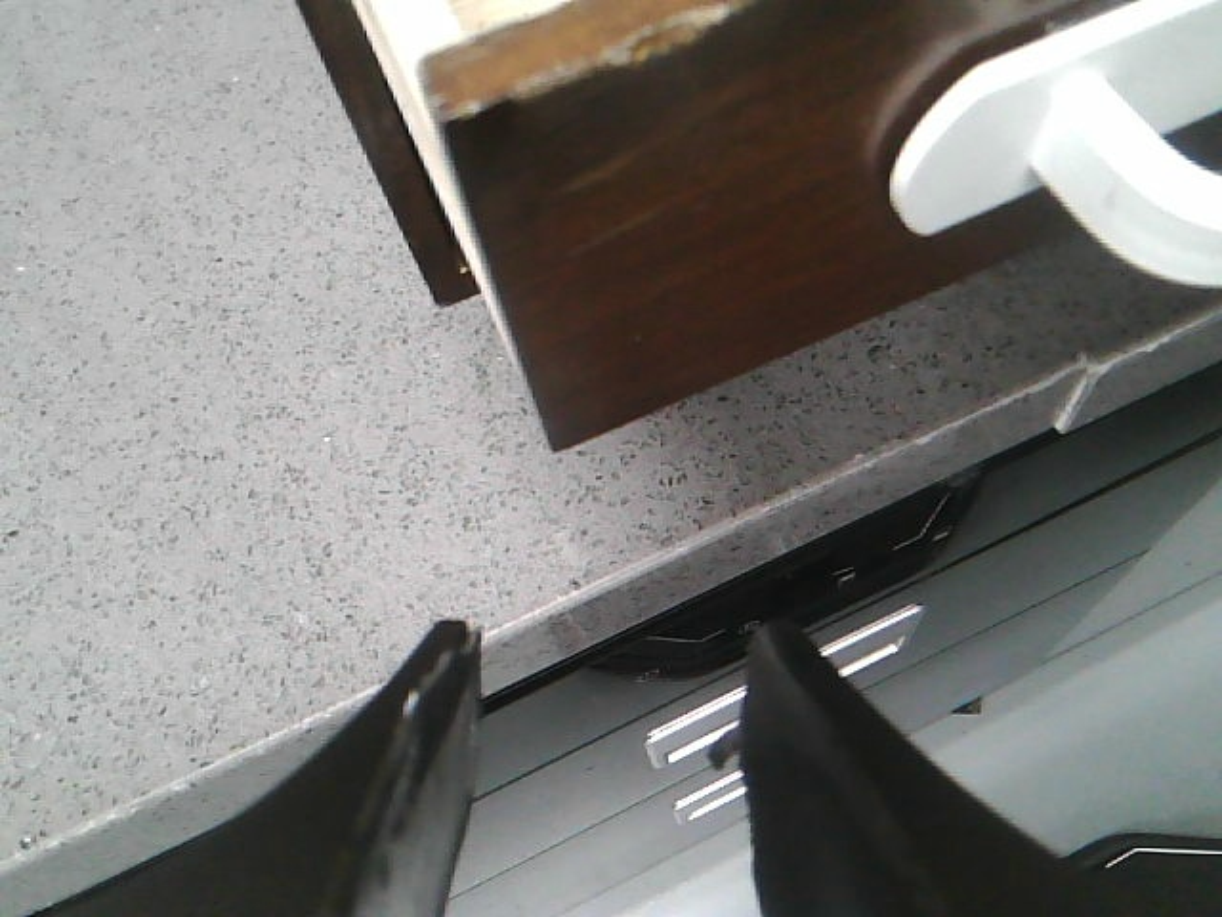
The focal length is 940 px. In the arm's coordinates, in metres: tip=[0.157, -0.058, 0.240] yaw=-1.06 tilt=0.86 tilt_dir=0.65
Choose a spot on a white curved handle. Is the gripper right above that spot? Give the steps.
White curved handle: pixel (1072, 136)
Going straight down, the gripper lands at: (677, 807)
Error right in the image ≈ 0.059 m
Error up in the image ≈ 0.060 m
Image right, in the arm's axes = (cos(yaw), sin(yaw)) = (cos(-1.06), sin(-1.06)) = (0.489, -0.872)
Image up, in the arm's axes = (-sin(yaw), cos(yaw)) = (0.872, 0.489)
Move = error right · image right + error up · image up = 0.059 · (0.489, -0.872) + 0.060 · (0.872, 0.489) = (0.081, -0.022) m
Target = tip + move = (0.157, -0.058) + (0.081, -0.022) = (0.238, -0.080) m
Distance to move = √(0.081² + (-0.022)²) = 0.084 m
Lined up (within 0.02 m)? 0.084 ≥ 0.02, so no
